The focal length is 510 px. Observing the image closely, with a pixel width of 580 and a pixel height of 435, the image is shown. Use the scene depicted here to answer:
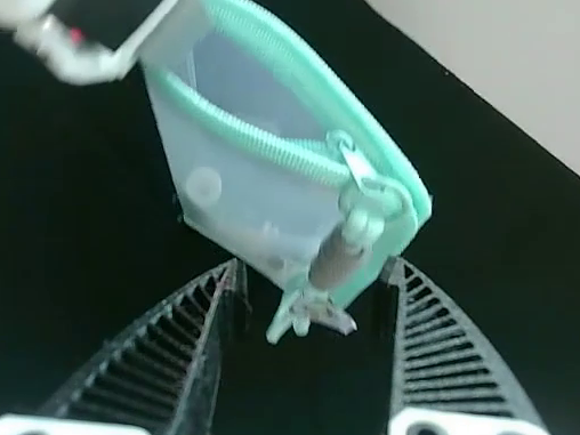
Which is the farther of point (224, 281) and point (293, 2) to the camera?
point (293, 2)

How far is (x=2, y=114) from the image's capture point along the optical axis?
1.225 feet

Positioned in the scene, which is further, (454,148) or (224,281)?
(454,148)

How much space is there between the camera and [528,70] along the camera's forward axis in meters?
0.402

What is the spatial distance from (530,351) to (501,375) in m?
0.312

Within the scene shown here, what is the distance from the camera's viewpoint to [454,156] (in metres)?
0.447

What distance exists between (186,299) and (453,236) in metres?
0.332

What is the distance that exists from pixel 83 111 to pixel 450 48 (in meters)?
0.304

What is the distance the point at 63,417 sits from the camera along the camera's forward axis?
0.267 ft

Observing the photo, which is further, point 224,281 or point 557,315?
point 557,315

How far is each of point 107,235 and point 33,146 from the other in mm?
88

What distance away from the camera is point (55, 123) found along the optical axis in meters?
0.378

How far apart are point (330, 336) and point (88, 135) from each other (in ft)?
0.750

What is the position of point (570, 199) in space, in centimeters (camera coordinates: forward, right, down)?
(45.2, 24.4, -1.6)

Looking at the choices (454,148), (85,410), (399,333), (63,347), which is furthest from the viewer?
(454,148)

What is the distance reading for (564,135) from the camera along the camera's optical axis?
1.370ft

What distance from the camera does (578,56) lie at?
14.58 inches

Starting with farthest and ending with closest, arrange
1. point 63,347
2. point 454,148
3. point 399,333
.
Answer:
point 454,148 > point 63,347 > point 399,333

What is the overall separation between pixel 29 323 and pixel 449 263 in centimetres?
29.5

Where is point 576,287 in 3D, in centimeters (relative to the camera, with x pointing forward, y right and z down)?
(41.6, 22.7, 5.5)

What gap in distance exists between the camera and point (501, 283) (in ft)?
1.318

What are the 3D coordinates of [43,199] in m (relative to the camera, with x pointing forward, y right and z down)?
(0.352, -0.168, -0.013)

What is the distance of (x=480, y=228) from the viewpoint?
1.376 feet
